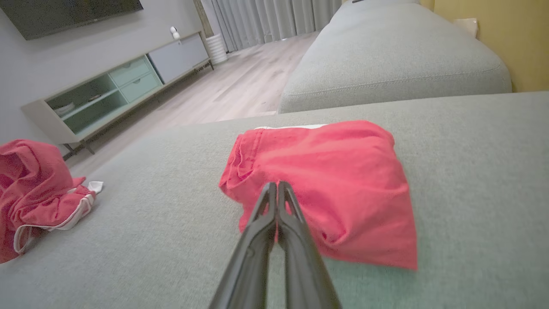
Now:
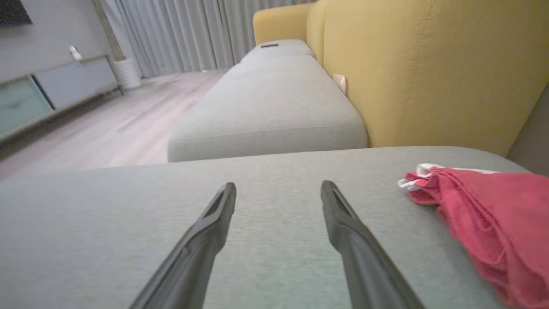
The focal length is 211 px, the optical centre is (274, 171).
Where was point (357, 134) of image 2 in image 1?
[503, 82]
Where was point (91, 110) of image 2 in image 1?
[190, 84]
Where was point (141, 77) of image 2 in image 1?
[226, 52]
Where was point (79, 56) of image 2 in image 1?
[177, 36]
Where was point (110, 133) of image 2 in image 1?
[208, 102]
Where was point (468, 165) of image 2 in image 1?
out of view
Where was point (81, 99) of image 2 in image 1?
[183, 75]
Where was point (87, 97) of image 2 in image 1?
[186, 72]
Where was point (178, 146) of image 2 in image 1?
[292, 101]
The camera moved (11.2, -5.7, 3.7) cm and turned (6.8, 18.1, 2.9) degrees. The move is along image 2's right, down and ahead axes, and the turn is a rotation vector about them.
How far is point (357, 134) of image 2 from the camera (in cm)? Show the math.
In image 1: (503, 82)
Lens distortion: too large to triangulate
Depth ~ 55.2 cm
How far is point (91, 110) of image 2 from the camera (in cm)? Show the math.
In image 1: (190, 84)
Lens distortion: too large to triangulate
Depth ~ 230.3 cm
